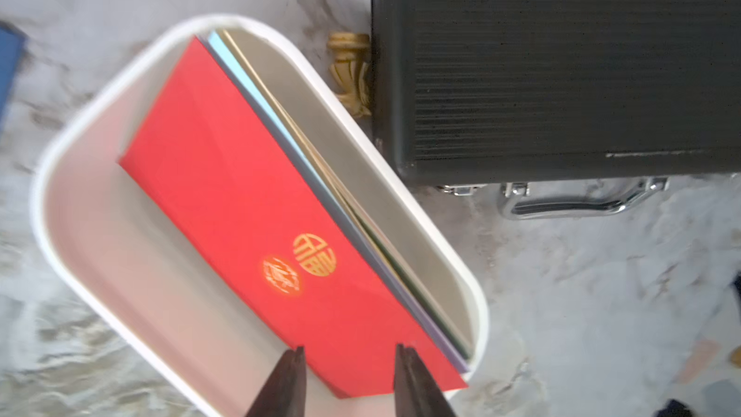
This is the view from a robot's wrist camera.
Left or right: where is the metal handle located at <578, 203> relative to the jaws?
right
My fingers vs the black ribbed case located at <589, 52>: how far apart, left to right, in cm? Digits only. Count right as positive.
12.8
